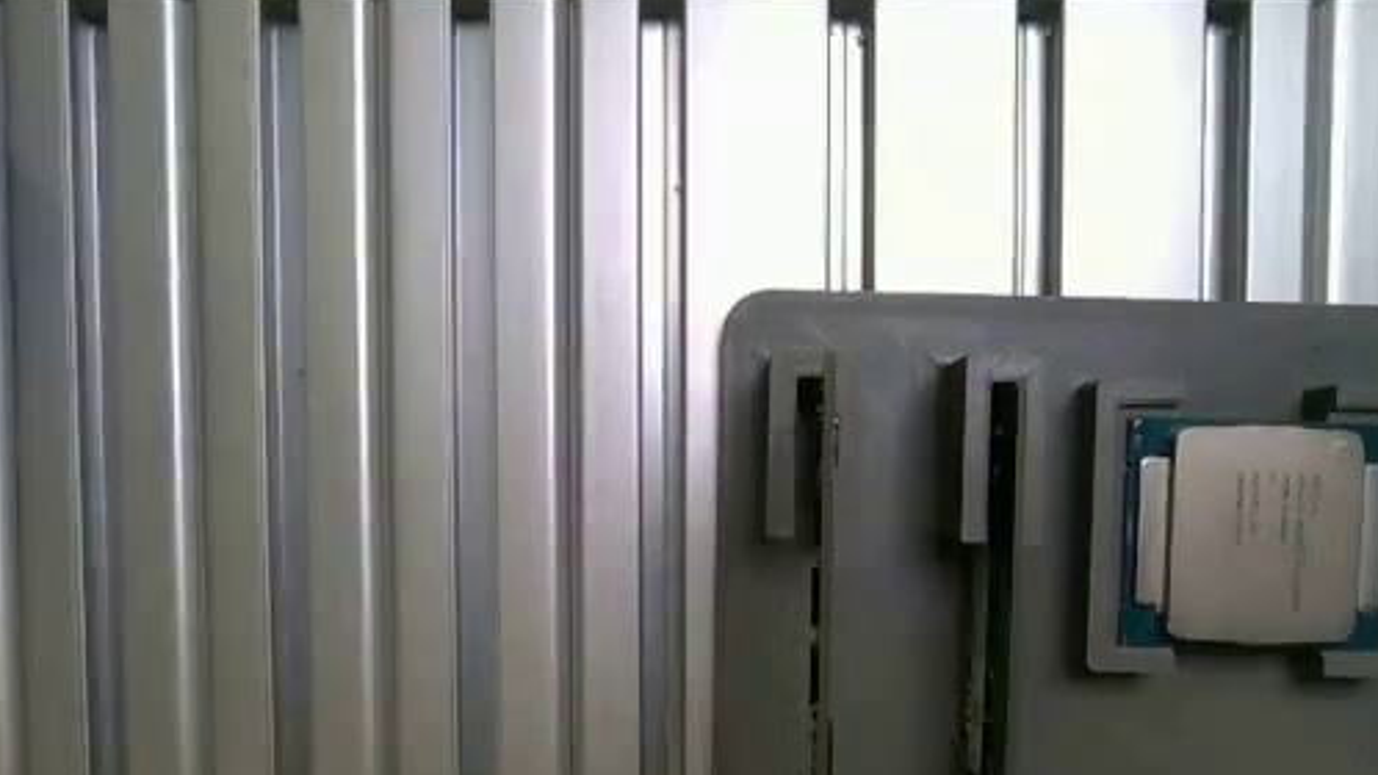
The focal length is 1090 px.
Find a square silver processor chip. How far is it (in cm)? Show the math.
Position in the image: (1265, 496)
Opposite edges: (1260, 644), (1270, 428)
Span in pixels = √((1270 − 1260)² + (644 − 428)²) = 216 px
Actual span ≈ 4.2 cm
Depth = focal length × actual span / span in pixels = 1090 × 4.2 / 216 = 21.2 cm
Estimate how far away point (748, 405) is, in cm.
22.5
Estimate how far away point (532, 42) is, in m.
0.226
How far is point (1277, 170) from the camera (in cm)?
22.8
